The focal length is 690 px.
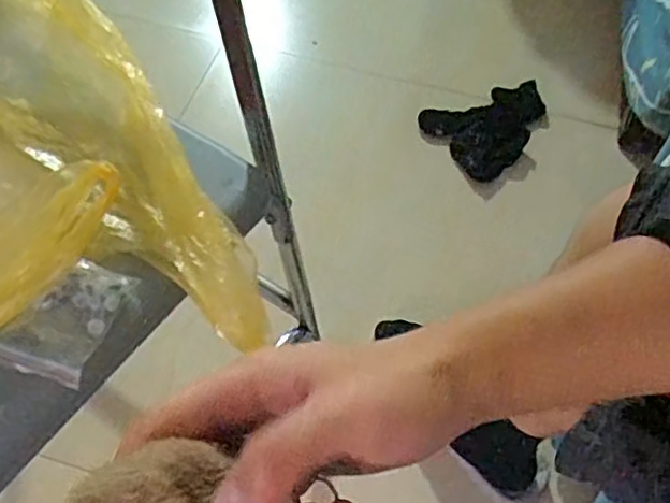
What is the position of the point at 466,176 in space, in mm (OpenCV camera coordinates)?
(209, -119, 1089)

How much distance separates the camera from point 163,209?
1.664 feet

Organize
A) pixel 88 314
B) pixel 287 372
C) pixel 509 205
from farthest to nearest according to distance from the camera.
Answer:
pixel 509 205
pixel 88 314
pixel 287 372

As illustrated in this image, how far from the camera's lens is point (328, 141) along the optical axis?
111.7 cm

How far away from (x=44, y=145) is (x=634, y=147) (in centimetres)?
96.7

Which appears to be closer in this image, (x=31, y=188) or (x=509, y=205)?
(x=31, y=188)

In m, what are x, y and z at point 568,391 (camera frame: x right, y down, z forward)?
(0.106, 0.063, 0.314)

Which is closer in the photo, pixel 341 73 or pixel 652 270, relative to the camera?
pixel 652 270

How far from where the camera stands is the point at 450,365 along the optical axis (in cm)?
27.9

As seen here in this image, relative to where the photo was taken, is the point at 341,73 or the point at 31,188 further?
the point at 341,73

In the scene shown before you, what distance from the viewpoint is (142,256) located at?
522 millimetres

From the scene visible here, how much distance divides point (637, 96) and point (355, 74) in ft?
1.488

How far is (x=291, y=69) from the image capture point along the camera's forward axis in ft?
3.780

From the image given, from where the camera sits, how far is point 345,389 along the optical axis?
250 millimetres

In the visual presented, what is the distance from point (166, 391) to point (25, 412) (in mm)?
442

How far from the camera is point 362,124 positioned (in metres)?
1.100

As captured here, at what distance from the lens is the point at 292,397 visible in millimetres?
264

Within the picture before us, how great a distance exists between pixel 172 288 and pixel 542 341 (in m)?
0.306

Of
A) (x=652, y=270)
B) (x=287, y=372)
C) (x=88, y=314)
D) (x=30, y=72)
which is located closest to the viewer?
(x=287, y=372)

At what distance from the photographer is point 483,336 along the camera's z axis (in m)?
0.288

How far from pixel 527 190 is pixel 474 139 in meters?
0.126

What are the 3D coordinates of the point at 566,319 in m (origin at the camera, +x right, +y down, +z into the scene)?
(0.101, 0.030, 0.301)

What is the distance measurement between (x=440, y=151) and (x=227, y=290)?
0.714 m
